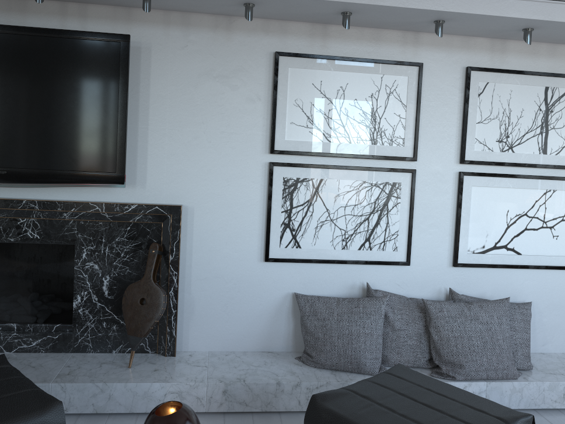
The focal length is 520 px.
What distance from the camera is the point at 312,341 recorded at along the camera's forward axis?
2624mm

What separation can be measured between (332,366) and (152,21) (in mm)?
1922

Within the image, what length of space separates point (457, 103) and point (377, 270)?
1.00 metres

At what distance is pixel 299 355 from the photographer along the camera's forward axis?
9.05ft

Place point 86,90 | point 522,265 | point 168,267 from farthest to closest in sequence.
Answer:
point 522,265
point 168,267
point 86,90

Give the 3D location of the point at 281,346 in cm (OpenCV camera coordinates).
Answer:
(-1, 71, 280)

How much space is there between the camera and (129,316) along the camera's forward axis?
8.28 feet

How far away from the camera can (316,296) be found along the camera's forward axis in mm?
2721

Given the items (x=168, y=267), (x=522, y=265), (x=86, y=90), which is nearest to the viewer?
(x=86, y=90)

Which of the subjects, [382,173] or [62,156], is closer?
[62,156]

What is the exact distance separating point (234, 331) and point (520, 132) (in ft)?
6.20

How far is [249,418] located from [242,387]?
0.14m

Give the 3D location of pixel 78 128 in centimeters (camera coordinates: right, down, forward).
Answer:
(-97, -40, 244)

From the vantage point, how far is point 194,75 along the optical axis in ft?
8.50

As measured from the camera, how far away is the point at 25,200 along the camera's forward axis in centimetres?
248

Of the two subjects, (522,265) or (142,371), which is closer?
(142,371)

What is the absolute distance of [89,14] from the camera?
2499 mm

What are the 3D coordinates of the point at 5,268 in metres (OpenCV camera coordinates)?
(-1.38, 0.28, 2.59)

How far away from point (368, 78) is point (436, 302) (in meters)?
1.21

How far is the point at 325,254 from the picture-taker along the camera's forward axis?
276 centimetres

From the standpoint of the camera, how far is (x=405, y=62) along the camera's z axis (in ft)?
8.85

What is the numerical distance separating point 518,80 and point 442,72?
1.39 ft

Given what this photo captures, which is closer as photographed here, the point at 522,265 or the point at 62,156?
the point at 62,156
